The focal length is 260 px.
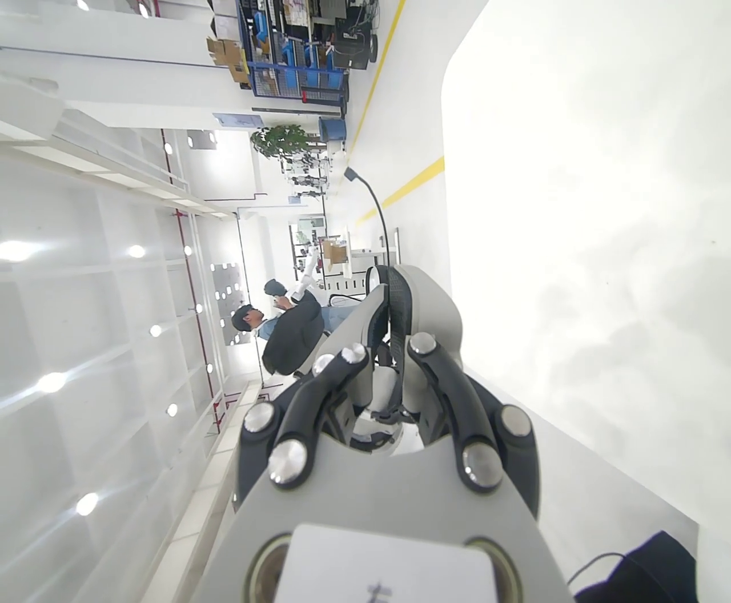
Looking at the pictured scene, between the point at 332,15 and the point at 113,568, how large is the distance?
722.0 cm

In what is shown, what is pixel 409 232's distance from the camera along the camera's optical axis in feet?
8.375

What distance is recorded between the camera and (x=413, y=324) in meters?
0.097

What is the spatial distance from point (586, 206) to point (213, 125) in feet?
18.913

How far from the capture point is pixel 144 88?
3681mm

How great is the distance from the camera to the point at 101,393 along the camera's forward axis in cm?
351.9

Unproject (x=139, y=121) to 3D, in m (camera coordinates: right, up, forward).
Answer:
(-3.944, 2.558, 4.051)

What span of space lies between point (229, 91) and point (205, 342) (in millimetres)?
5216

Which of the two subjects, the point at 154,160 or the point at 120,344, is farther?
the point at 154,160

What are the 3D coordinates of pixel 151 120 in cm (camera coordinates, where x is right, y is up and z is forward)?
(-375.5, 257.2, 404.6)

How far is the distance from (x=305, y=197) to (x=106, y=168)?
349.9cm

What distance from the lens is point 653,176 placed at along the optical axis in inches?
8.29

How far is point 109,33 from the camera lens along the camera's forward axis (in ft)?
11.456

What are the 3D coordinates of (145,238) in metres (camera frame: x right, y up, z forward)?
(-4.574, 0.826, 4.826)

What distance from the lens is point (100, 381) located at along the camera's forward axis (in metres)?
3.549

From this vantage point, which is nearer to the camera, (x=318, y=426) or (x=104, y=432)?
(x=318, y=426)

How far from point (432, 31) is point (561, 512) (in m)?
2.920

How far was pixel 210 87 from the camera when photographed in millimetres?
3899

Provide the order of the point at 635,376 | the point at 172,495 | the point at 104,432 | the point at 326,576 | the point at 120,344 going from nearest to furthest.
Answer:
the point at 326,576 → the point at 635,376 → the point at 104,432 → the point at 120,344 → the point at 172,495

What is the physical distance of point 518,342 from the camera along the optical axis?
376 millimetres

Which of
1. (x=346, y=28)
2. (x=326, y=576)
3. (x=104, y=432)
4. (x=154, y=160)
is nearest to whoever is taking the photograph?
(x=326, y=576)

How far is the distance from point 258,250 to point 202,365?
298.9cm

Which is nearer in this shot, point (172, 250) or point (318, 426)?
point (318, 426)
